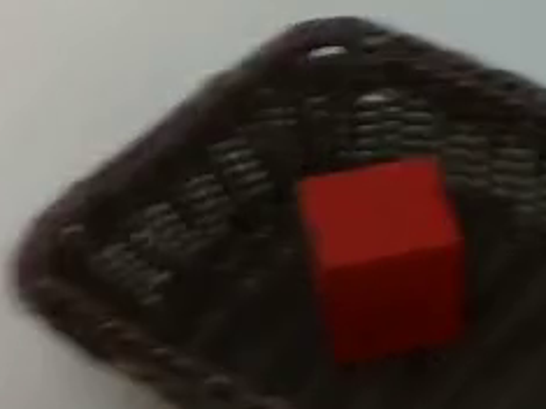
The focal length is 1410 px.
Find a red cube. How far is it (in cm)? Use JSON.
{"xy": [382, 221], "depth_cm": 49.7}
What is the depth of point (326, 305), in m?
0.500
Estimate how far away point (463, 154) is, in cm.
56.6
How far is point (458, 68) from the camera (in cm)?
55.9
